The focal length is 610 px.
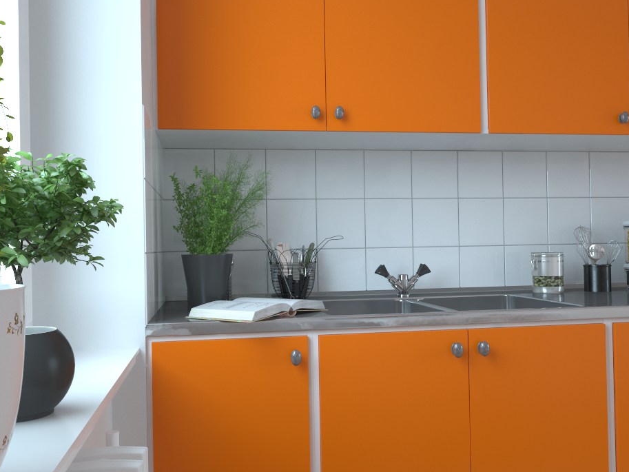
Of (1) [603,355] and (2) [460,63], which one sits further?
(2) [460,63]

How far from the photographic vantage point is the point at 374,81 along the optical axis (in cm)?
196

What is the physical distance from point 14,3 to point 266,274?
1.23 meters

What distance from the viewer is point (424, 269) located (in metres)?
2.22

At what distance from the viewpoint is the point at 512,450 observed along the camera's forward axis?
5.51 ft

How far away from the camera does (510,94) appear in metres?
2.04

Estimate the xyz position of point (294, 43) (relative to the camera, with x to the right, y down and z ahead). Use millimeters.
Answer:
(-63, -602, 1915)

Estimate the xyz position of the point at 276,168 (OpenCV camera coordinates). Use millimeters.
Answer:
(-140, -250, 2259)

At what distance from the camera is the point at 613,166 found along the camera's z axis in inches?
98.2

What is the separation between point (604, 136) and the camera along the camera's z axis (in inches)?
84.3

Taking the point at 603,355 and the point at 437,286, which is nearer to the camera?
the point at 603,355

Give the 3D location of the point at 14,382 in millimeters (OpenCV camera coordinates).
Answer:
(-285, 140, 576)

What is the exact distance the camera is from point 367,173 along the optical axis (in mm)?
2319

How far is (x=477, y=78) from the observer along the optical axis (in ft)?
6.62

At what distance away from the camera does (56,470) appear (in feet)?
2.24

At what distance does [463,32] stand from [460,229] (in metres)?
0.74

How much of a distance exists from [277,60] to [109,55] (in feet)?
1.84

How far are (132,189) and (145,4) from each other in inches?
20.8

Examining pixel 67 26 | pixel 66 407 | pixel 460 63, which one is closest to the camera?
pixel 66 407

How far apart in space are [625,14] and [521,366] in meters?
1.30

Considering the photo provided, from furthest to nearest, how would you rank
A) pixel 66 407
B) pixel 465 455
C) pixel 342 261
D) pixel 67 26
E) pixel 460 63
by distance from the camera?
pixel 342 261 → pixel 460 63 → pixel 465 455 → pixel 67 26 → pixel 66 407

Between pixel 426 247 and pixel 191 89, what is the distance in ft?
3.49

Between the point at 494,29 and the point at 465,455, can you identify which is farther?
the point at 494,29
